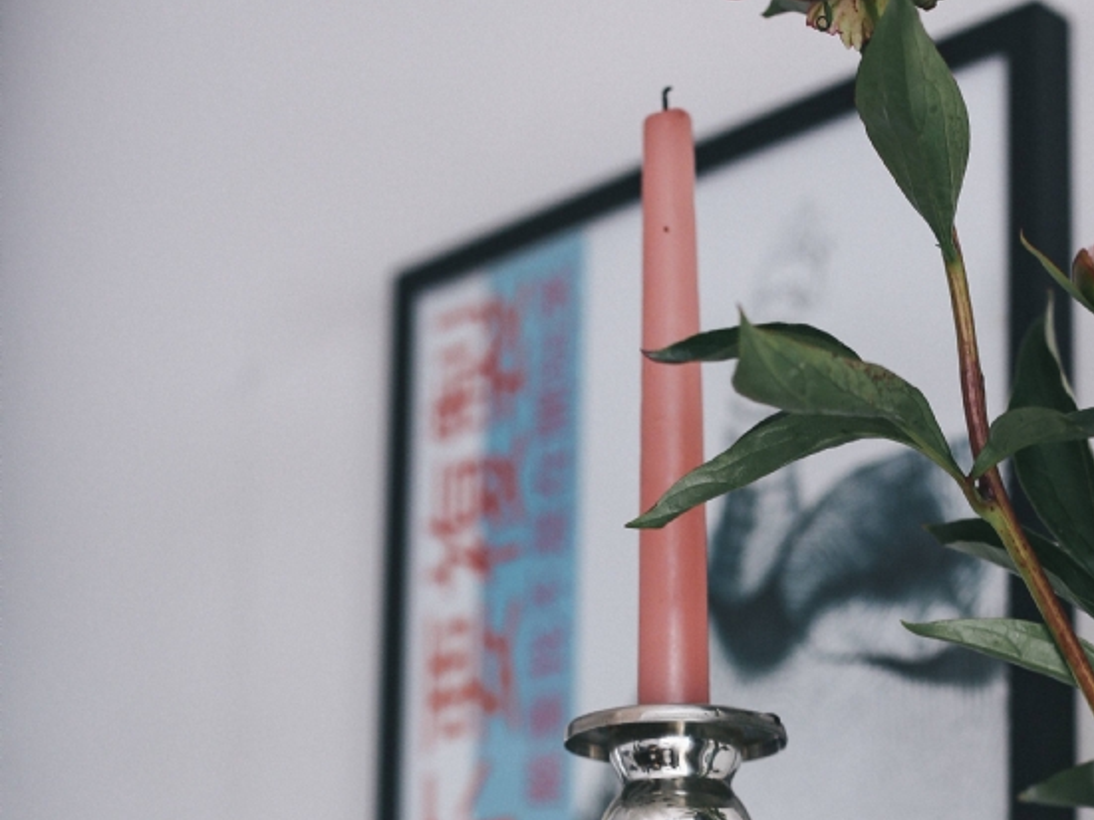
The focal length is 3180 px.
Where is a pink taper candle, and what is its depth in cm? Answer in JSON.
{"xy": [672, 425], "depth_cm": 95.7}
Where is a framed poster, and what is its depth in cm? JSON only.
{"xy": [838, 815], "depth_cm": 127.1}
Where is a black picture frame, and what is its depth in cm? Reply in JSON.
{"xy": [1027, 755], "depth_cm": 120.1}
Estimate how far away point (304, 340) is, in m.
1.617
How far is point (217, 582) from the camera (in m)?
1.645
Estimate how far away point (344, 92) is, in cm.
162.1
